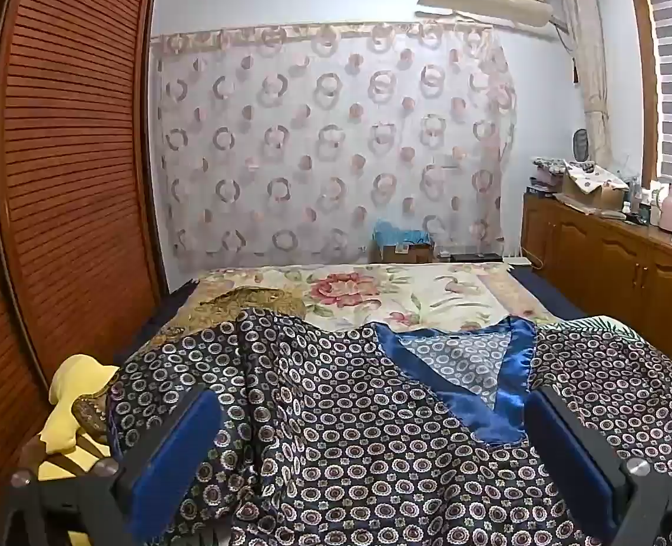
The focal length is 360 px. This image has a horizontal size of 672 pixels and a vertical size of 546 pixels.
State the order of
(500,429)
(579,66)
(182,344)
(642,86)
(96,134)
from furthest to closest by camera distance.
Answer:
(579,66) → (642,86) → (96,134) → (182,344) → (500,429)

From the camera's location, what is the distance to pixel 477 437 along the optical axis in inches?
11.44

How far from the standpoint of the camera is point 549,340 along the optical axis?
43.0 centimetres

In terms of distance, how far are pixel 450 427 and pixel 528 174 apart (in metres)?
2.30

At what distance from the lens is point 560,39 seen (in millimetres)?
1774

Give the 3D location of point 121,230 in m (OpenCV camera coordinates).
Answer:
(-0.707, -0.144, 1.037)

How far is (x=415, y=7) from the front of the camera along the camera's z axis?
174.3 cm

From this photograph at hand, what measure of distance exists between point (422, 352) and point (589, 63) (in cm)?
228.1

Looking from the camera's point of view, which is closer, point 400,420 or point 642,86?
point 400,420

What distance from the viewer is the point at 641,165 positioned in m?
1.43

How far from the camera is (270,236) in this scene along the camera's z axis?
7.155 ft

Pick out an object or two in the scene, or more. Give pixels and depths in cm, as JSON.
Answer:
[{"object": "yellow cloth", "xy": [82, 377], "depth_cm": 46.2}]

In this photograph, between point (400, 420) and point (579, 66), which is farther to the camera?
point (579, 66)

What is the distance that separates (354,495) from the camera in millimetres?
247

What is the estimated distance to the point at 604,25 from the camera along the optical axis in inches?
54.45

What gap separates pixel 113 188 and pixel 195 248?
1.23m

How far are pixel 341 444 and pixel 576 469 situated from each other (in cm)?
26.6

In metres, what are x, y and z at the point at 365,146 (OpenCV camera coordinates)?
(0.163, -0.744, 2.046)
